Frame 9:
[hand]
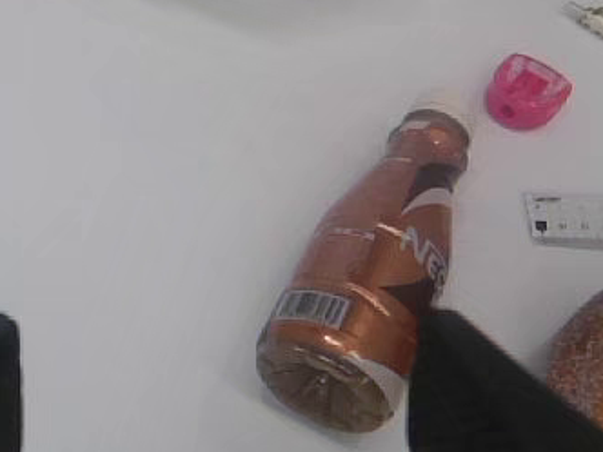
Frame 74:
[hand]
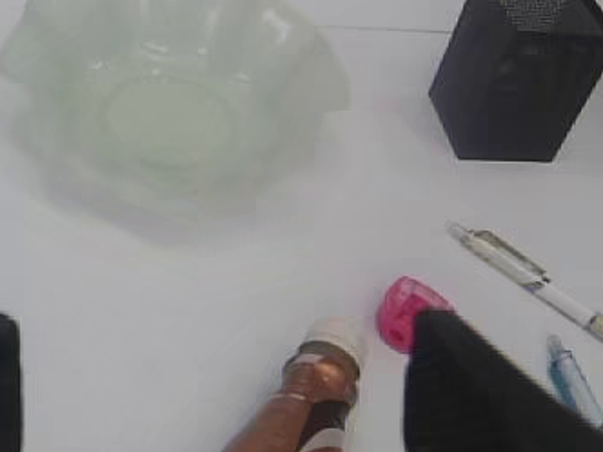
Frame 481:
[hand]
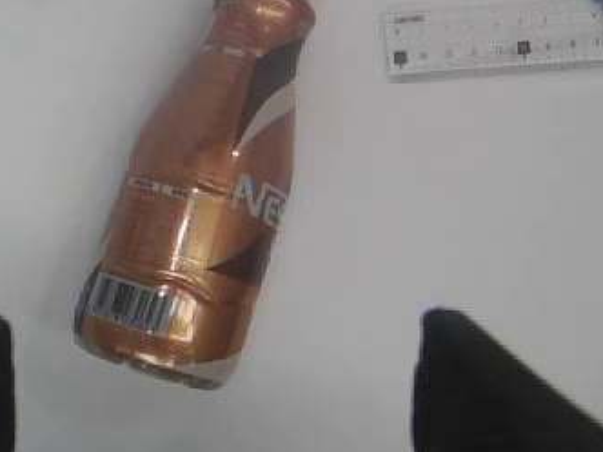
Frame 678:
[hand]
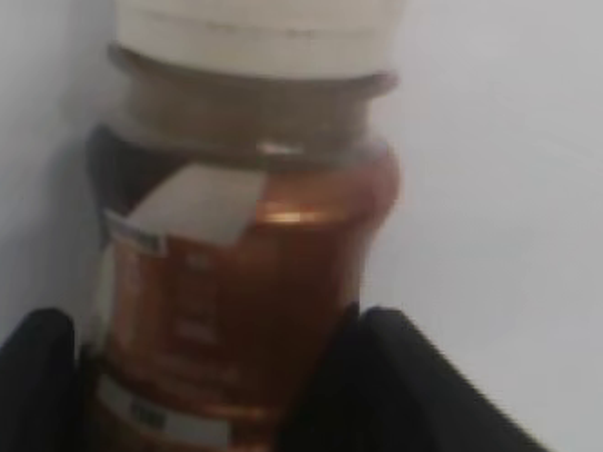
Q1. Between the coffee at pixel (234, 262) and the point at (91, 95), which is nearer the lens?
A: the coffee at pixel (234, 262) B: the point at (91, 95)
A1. A

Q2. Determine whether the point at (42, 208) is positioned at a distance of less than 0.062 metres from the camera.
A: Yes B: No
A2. B

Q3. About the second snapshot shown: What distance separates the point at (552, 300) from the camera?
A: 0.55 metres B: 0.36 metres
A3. A

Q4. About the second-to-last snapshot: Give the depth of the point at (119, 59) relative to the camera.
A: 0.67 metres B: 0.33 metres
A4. B

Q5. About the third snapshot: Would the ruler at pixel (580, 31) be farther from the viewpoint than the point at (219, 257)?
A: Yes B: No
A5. A

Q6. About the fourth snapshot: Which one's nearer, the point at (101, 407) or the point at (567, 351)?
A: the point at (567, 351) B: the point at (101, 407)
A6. B

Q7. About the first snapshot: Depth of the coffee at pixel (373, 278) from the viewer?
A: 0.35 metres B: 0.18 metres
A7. A

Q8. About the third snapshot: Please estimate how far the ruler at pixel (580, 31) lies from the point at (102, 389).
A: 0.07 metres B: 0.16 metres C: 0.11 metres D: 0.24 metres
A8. D

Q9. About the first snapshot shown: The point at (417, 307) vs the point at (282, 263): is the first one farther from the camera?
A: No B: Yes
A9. A

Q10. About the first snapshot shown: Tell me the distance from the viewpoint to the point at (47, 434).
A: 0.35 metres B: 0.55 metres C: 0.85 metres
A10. A

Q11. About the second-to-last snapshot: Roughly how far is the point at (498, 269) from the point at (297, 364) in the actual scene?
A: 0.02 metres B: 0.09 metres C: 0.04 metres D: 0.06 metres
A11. B

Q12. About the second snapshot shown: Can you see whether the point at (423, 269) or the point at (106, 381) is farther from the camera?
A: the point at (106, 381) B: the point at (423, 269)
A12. B

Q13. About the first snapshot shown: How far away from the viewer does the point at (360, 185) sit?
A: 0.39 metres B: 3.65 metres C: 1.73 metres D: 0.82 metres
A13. A

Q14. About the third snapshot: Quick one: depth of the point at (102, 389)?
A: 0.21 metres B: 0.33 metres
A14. B

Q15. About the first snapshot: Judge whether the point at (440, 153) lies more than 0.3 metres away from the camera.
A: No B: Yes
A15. B

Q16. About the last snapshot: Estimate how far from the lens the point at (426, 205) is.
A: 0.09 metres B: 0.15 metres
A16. B

